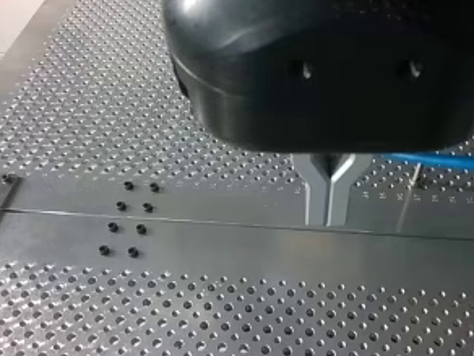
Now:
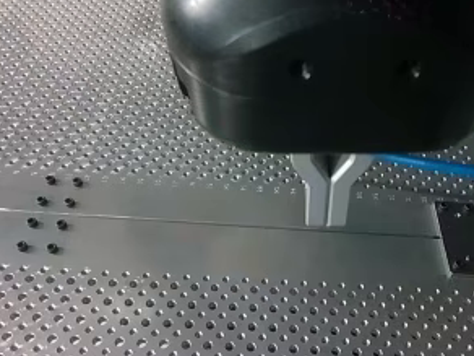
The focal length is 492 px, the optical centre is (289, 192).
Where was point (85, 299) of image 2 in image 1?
[166, 303]
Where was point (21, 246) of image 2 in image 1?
[103, 250]
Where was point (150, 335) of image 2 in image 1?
[230, 340]
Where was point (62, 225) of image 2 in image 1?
[141, 229]
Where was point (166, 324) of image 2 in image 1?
[245, 328]
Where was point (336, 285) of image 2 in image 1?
[416, 292]
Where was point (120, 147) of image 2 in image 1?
[193, 152]
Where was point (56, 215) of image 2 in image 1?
[135, 220]
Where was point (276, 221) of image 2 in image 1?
[350, 226]
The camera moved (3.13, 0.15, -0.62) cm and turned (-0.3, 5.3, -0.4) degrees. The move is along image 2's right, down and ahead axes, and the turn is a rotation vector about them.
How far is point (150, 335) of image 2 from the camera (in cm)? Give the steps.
Match in image 1: (230, 340)
Lens distortion: small
With the camera's turn undone = (230, 340) rotated by (0.3, -5.3, 0.4) degrees = (182, 339)
Disparity in x = 182 − 150 = 32 px
Pixels from centre = 182 − 289 = -107 px
Depth = (focal length × move right − pixels from centre × move ahead) / disparity = (492 × 3.13 − (-107) × (-0.62)) / 32 = (1539.96 − 66.34) / 32 = 1473.62 / 32 = 46.1 cm
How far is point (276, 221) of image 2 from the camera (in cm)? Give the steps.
Match in image 1: (350, 226)
Lens distortion: small
With the camera's turn undone = (350, 226) rotated by (0.3, -5.3, 0.4) degrees = (304, 223)
Disparity in x = 304 − 276 = 28 px
Pixels from centre = 304 − 289 = 15 px
Depth = (focal length × move right − pixels from centre × move ahead) / disparity = (492 × 3.13 − 15 × (-0.62)) / 28 = (1539.96 − (-9.3)) / 28 = 1549.26 / 28 = 55.3 cm
